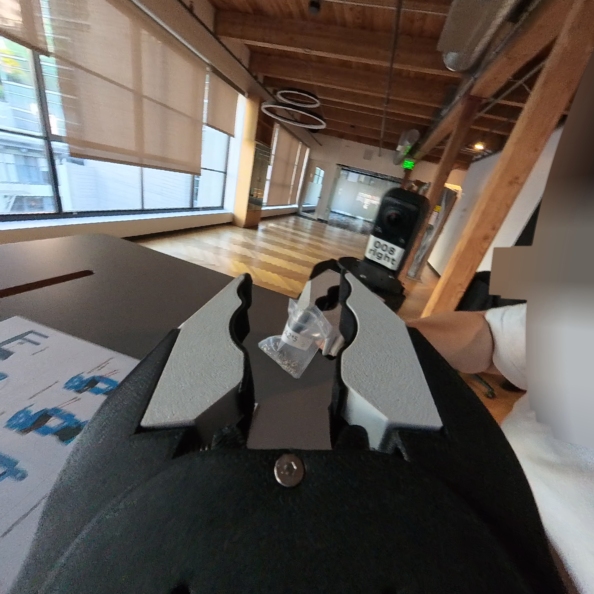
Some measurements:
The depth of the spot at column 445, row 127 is 446.5 centimeters.
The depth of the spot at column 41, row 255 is 41.5 centimeters.
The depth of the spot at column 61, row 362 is 23.7 centimeters.
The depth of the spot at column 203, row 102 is 438.4 centimeters.
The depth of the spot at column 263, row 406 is 24.7 centimeters.
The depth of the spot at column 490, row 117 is 436.5 centimeters.
